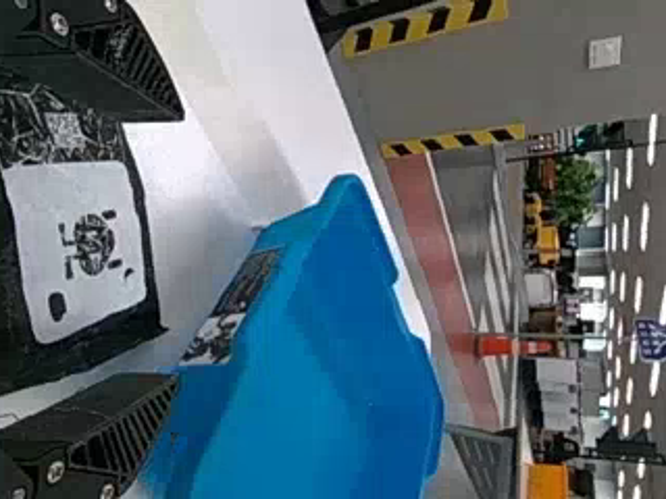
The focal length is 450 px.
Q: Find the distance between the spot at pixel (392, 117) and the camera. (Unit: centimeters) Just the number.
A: 245
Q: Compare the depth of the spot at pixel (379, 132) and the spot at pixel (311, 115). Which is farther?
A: spot at pixel (379, 132)
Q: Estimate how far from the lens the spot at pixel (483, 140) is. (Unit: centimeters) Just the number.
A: 236
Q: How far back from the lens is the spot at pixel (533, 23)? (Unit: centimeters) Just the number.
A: 194
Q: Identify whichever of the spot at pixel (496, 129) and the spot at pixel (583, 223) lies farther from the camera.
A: spot at pixel (583, 223)
